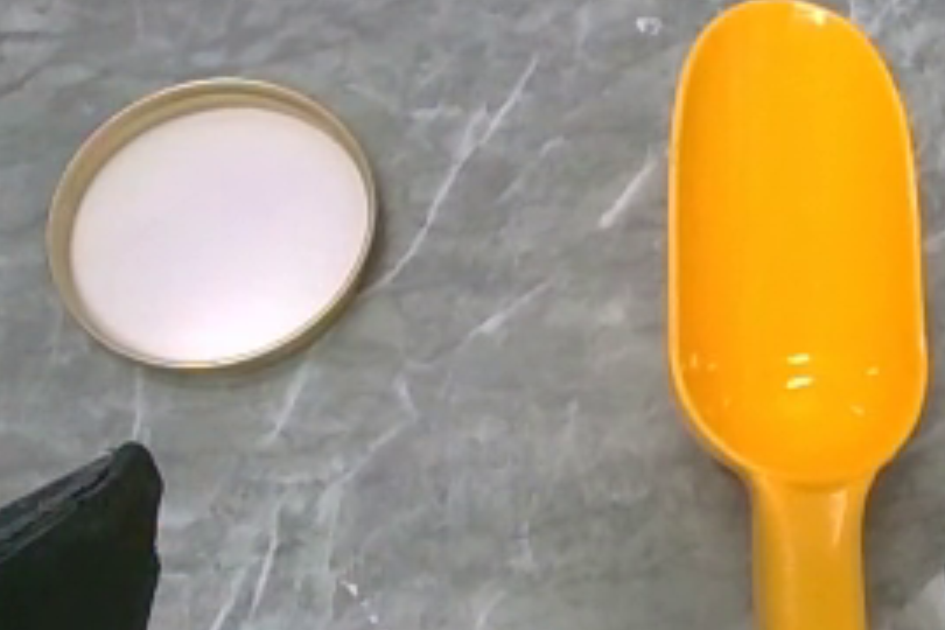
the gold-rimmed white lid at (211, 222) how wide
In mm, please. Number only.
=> 88
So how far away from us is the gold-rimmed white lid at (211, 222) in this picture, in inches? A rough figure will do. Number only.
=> 14
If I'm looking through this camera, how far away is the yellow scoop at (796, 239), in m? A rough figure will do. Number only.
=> 0.33
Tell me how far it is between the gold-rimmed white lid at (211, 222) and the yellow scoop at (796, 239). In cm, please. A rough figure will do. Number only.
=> 16
